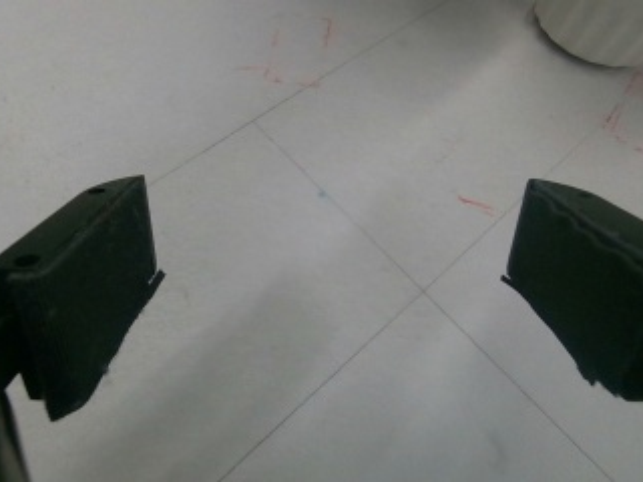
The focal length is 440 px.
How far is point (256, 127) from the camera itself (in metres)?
0.168

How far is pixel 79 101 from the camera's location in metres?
0.165

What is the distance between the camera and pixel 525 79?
19.4 cm

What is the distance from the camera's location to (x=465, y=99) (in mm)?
186

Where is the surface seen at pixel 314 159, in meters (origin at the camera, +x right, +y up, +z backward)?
(-0.003, 0.031, -0.165)

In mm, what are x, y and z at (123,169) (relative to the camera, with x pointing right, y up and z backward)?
(-72, 26, -154)

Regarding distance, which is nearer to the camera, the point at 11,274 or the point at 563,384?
the point at 11,274

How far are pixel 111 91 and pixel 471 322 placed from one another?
16.0cm

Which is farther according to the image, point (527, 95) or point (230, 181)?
point (527, 95)

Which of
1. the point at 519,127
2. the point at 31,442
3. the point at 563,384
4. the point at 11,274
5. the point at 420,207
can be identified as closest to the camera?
the point at 11,274

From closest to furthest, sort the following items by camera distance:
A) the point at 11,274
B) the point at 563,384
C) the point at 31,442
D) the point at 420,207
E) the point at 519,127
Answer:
the point at 11,274 < the point at 31,442 < the point at 563,384 < the point at 420,207 < the point at 519,127

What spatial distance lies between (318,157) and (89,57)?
0.106 metres

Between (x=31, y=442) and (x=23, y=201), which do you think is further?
(x=23, y=201)

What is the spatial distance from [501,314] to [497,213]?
0.126ft

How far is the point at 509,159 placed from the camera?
0.174m

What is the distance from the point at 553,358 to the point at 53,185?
17.7 centimetres

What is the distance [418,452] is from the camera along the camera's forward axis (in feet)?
0.407

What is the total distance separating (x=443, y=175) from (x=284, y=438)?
0.109 metres

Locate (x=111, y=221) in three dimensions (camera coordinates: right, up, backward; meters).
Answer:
(-0.038, 0.004, -0.077)

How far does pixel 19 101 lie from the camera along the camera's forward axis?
0.532ft

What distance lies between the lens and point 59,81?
168mm

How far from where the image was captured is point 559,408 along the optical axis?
0.439 ft
